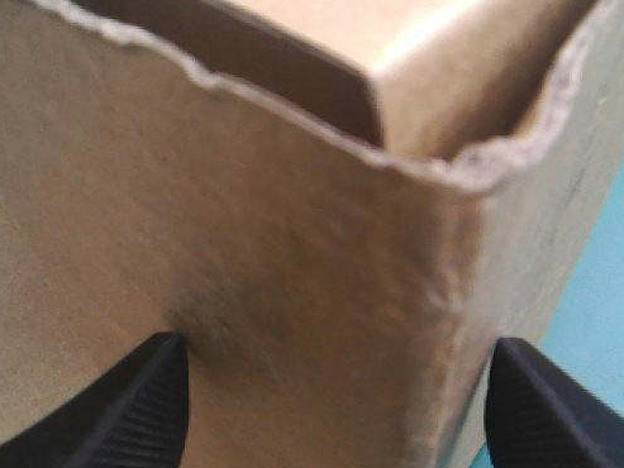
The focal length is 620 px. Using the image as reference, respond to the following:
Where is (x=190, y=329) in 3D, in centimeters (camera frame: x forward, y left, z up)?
(12.2, 2.3, -1.8)

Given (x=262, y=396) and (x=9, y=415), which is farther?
(x=9, y=415)

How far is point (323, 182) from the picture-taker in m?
0.066

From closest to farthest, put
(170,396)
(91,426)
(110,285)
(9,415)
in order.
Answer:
(91,426) → (170,396) → (110,285) → (9,415)

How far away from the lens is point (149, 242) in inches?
4.23

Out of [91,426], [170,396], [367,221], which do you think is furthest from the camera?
[170,396]

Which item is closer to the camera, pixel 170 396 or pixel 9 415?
pixel 170 396

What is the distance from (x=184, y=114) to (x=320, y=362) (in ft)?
0.140

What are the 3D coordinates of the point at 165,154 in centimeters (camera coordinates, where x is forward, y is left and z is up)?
(8.4, 2.0, 1.1)

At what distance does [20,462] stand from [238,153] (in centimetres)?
4.5

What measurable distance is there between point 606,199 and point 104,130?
9.14 inches

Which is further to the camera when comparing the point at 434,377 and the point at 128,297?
the point at 128,297

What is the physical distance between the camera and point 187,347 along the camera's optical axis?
130 millimetres

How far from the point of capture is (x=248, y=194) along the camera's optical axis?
77 mm

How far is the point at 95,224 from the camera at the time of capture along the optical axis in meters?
0.120

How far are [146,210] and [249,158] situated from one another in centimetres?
3.4

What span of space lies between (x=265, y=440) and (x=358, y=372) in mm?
56

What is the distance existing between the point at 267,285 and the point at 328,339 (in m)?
0.012

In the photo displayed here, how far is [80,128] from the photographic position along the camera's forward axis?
3.77 inches

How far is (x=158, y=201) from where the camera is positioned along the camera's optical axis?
95mm

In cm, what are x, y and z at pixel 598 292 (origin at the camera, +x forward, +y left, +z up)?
(24.4, -11.2, -2.3)

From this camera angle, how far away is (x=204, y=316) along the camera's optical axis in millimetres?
113

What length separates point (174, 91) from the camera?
73 mm
